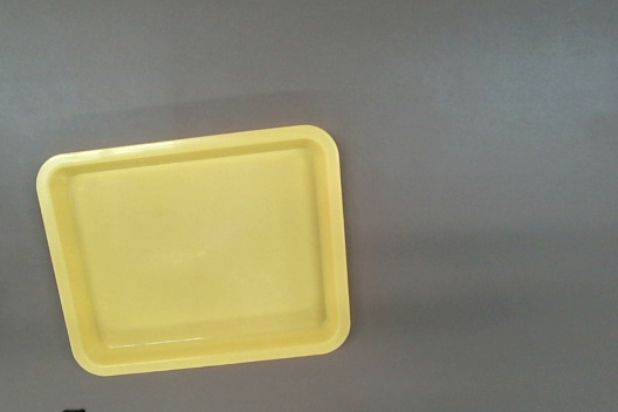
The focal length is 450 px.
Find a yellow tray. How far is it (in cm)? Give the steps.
Pixel: (198, 249)
Endpoints: (54, 268), (343, 236)
Span in the image = sqrt((343 - 54)^2 + (268 - 236)^2) = 291 px
Physical span: about 33.5 cm
Depth = focal length * physical span / span in the image = 450 * 33.5 / 291 = 51.8 cm
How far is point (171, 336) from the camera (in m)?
0.567
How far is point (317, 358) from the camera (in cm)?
57.0
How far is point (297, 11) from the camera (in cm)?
48.2
